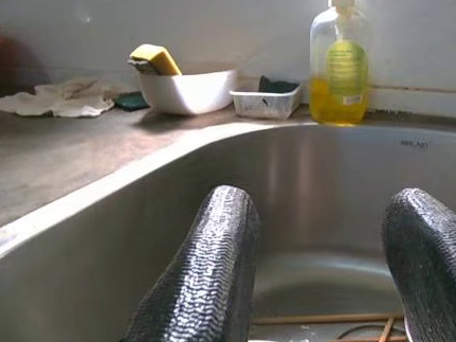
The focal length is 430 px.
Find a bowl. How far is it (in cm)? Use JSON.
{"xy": [190, 93], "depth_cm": 53.6}
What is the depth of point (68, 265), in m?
0.305
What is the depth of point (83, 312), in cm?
31.5
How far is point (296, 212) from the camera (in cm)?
54.0
